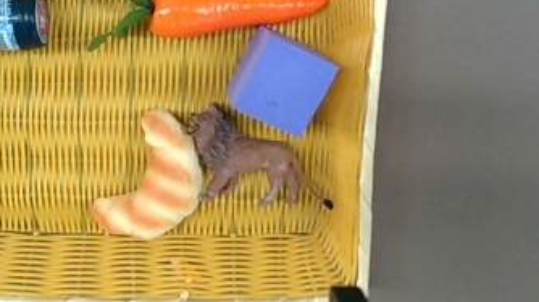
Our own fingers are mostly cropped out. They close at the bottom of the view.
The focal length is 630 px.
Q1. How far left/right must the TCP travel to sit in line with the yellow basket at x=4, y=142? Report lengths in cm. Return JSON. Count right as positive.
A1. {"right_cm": -15.1}

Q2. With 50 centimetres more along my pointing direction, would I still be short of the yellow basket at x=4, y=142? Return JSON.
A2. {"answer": false}

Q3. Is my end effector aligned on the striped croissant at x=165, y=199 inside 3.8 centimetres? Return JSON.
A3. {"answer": false}

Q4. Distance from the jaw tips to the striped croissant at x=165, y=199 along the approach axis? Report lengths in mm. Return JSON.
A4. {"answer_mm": 343}

